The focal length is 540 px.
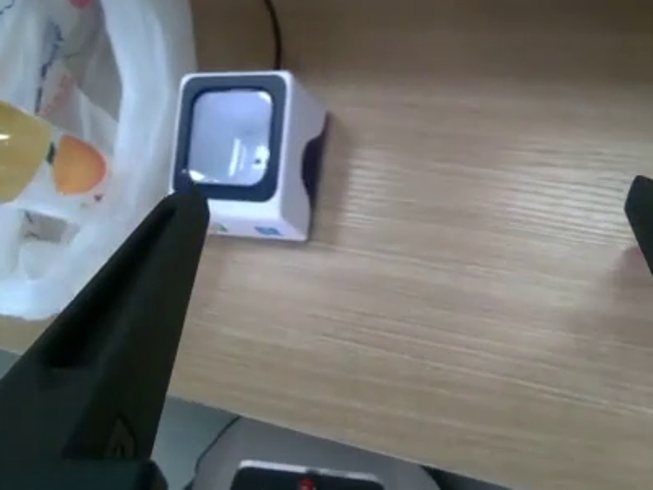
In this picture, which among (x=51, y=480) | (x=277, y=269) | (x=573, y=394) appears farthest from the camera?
(x=277, y=269)

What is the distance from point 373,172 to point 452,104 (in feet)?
0.26

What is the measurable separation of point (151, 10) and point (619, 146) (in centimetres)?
36.8

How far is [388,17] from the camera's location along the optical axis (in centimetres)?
43.2

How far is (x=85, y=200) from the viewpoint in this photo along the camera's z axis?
401mm

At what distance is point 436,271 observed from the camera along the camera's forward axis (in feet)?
1.24

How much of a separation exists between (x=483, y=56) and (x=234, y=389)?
12.38 inches

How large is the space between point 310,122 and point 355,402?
20.8 cm

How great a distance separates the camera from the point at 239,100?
387mm

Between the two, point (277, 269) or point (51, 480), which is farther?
point (277, 269)

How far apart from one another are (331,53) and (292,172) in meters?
0.13

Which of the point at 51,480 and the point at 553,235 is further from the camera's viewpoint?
the point at 553,235

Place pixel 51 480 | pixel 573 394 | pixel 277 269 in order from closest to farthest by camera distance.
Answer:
pixel 51 480 → pixel 573 394 → pixel 277 269

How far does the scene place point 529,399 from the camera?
0.34 metres

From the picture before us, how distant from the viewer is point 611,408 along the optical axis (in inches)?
12.75

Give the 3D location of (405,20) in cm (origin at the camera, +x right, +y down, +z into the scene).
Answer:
(6.5, -18.3, 42.6)

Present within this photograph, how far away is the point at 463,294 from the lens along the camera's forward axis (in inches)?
14.44

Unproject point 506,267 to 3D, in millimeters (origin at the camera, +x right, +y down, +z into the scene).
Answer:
(125, 16, 361)

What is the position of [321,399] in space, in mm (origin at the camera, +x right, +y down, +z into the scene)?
(-2, 109, 385)

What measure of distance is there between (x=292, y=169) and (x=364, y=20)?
0.16 m

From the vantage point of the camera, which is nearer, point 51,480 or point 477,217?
point 51,480

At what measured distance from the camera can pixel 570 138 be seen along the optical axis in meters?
0.36

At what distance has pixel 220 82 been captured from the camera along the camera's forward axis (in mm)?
391
